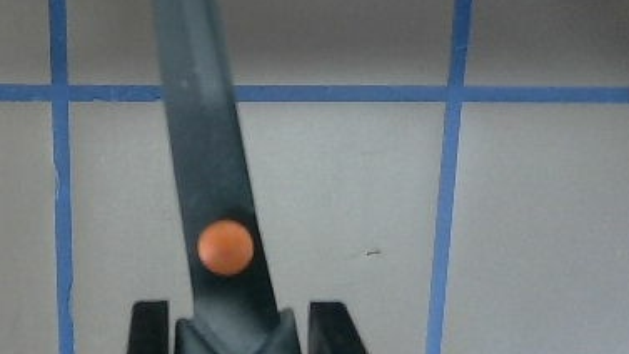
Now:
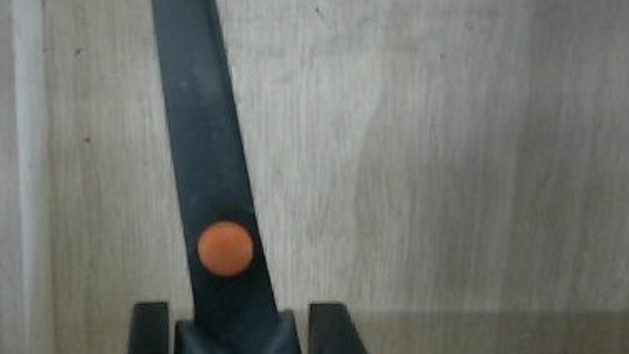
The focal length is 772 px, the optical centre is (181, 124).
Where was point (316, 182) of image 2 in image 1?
out of view
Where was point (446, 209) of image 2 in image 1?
out of view
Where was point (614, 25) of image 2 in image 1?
out of view
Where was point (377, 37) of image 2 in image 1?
out of view
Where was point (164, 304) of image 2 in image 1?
on the gripper
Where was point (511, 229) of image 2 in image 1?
out of view
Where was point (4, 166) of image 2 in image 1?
out of view
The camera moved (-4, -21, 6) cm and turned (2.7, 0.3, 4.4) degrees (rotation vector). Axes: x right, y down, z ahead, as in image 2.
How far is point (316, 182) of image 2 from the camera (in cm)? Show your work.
Match in image 1: out of view, so can't triangulate
Depth ≈ 24.4 cm
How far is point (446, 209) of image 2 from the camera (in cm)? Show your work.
Match in image 1: out of view, so can't triangulate
Depth ≈ 24.7 cm
